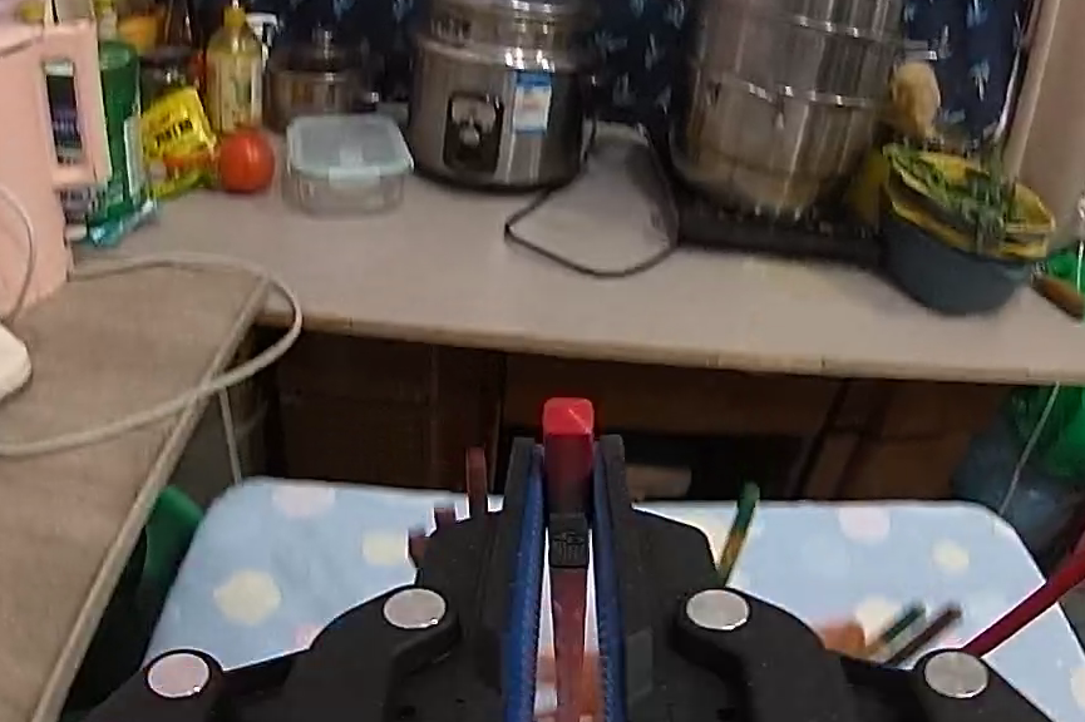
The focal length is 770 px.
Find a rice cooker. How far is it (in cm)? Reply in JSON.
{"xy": [502, 97], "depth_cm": 92.8}
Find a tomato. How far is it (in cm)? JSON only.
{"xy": [245, 159], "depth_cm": 89.7}
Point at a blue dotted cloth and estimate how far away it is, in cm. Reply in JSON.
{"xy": [264, 573], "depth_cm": 48.0}
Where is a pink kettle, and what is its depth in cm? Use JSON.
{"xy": [13, 172], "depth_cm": 54.3}
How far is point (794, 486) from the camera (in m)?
1.04
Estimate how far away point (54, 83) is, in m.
0.60
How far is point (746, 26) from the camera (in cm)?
85.1
